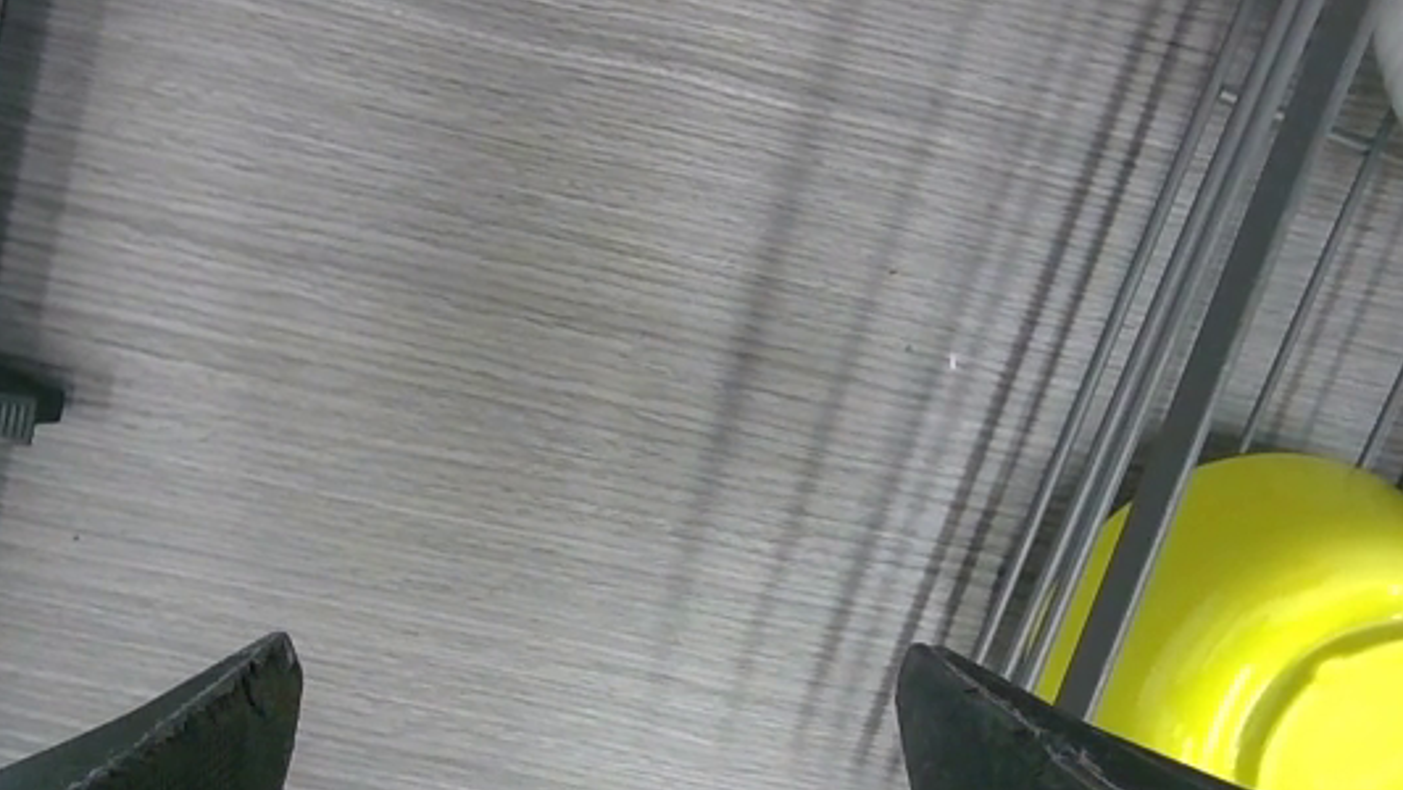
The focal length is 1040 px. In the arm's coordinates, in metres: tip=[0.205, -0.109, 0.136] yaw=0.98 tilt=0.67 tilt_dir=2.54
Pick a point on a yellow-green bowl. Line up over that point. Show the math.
Yellow-green bowl: at (1293, 662)
Where the gripper would land: (608, 516)
Offset right in the image ≈ 0.136 m
Offset up in the image ≈ -0.016 m
Image right, in the arm's axes = (cos(yaw), sin(yaw)) = (cos(0.98), sin(0.98)) = (0.557, 0.830)
Image up, in the arm's axes = (-sin(yaw), cos(yaw)) = (-0.830, 0.557)
Move = offset right · image right + offset up · image up = 0.136 · (0.557, 0.830) + (-0.016) · (-0.830, 0.557) = (0.089, 0.104) m
Target = tip + move = (0.205, -0.109) + (0.089, 0.104) = (0.294, -0.005) m
Distance to move = √(0.089² + 0.104²) = 0.137 m
Already lined up (within 0.02 m)? 0.137 ≥ 0.02, so no
